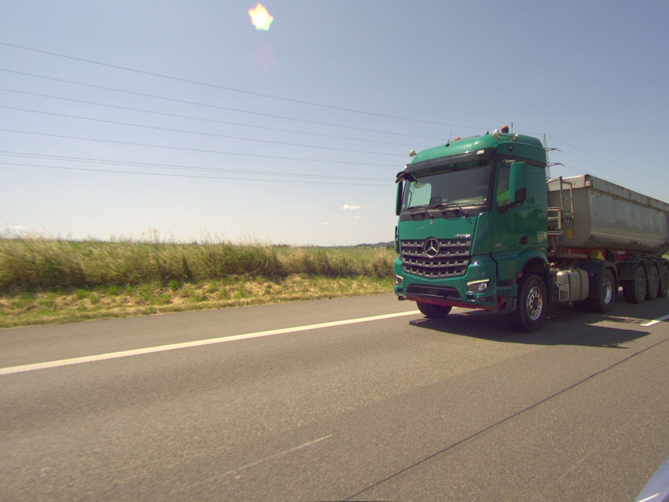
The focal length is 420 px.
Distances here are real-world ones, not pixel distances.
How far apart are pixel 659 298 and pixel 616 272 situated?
12.2 ft

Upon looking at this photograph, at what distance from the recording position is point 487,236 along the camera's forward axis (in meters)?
6.94

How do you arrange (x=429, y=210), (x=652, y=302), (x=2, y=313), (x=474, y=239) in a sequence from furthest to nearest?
1. (x=652, y=302)
2. (x=2, y=313)
3. (x=429, y=210)
4. (x=474, y=239)

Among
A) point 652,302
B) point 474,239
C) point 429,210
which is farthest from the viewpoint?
point 652,302

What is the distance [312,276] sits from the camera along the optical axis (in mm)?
16011

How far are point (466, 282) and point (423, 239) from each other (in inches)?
49.2

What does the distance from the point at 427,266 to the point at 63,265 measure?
9.64 m

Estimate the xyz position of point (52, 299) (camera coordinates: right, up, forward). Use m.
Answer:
(-6.97, -1.16, 10.67)

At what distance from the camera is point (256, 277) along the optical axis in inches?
579

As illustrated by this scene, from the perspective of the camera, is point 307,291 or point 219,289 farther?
point 307,291

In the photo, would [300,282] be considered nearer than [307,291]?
No

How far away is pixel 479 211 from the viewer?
7127mm

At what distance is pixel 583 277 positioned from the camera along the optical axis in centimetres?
884

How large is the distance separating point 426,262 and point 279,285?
7.53m

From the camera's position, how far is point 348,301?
11.8 metres

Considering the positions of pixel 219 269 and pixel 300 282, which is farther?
pixel 300 282

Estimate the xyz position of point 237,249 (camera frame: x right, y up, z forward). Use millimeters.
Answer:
(-3429, 39, 14985)

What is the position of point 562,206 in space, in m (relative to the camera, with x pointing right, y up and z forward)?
(5.11, 0.95, 9.05)

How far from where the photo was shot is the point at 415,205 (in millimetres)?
8474

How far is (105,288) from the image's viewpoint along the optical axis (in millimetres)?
11848

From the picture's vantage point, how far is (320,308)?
34.3 ft

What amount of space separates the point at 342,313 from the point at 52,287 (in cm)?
768

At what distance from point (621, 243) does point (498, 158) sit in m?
6.61
